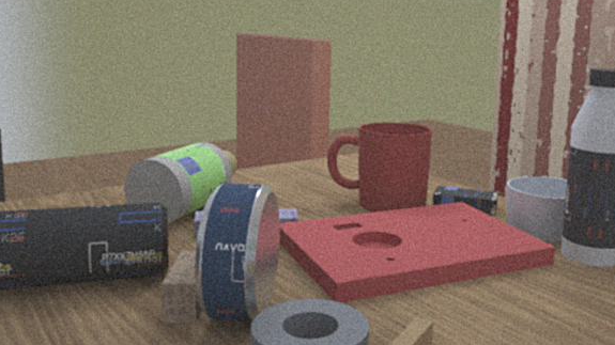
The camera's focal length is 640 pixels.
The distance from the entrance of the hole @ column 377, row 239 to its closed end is 1 centimeter.
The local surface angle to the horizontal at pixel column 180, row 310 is 90 deg.
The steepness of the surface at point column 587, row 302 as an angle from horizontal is 0 deg.
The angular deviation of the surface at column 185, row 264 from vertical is 90 deg.
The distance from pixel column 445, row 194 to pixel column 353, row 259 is 20 centimeters.
